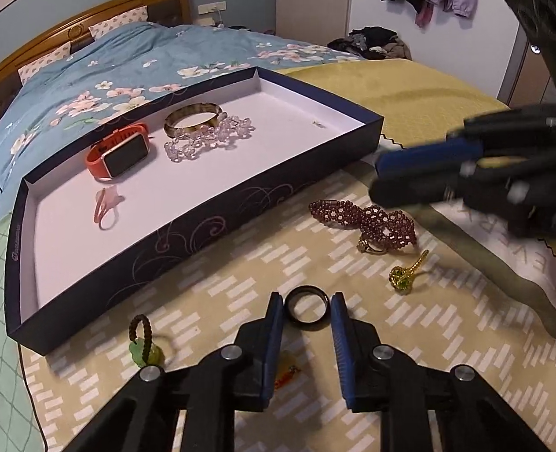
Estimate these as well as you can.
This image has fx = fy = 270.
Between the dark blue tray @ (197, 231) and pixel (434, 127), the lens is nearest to the dark blue tray @ (197, 231).
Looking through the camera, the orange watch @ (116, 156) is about 7.5 inches away.
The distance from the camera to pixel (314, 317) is 4.9 inches.
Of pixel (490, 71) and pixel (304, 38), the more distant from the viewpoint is pixel (304, 38).
